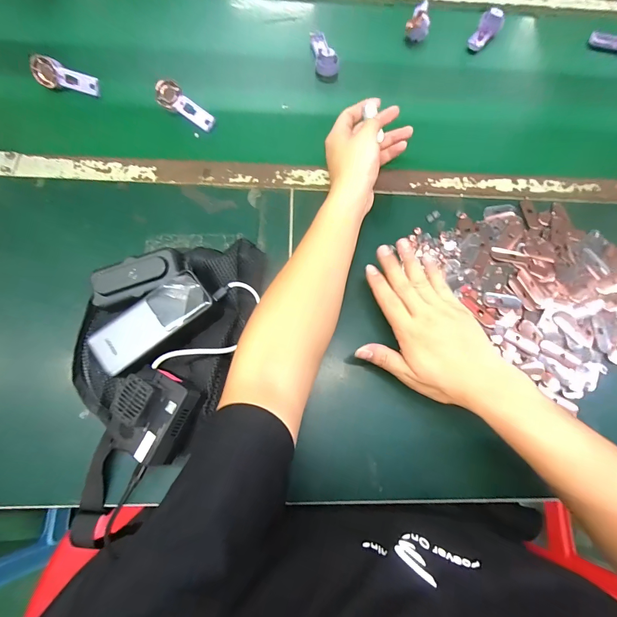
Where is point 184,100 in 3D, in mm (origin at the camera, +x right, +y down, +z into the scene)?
(-187, -313, 475)

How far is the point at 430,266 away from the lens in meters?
0.371

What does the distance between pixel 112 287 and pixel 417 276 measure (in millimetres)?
347

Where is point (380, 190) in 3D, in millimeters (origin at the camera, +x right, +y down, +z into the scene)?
(105, -173, 462)

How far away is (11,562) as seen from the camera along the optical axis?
0.681m

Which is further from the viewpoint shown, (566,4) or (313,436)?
(566,4)

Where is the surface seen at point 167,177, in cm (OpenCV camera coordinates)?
(-20.3, -18.9, 45.3)

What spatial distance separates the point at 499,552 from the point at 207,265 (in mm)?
390

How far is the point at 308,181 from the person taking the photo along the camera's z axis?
1.518 ft

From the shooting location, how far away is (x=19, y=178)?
0.429m

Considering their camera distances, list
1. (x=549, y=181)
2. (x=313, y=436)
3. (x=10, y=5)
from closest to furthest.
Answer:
1. (x=313, y=436)
2. (x=549, y=181)
3. (x=10, y=5)

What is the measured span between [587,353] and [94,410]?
587mm

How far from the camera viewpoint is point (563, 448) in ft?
0.913

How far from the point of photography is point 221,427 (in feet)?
0.837

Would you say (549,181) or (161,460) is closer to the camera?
(161,460)

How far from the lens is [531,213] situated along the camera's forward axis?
1.507ft

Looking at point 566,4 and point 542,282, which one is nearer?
point 542,282

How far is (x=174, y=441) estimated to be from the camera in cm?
30.9

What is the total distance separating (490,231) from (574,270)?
0.405 ft

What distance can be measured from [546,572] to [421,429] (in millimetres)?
150

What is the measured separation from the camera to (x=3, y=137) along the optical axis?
48.6cm

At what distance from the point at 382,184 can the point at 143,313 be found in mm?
364

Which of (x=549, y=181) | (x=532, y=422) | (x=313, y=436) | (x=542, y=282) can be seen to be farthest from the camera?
(x=549, y=181)
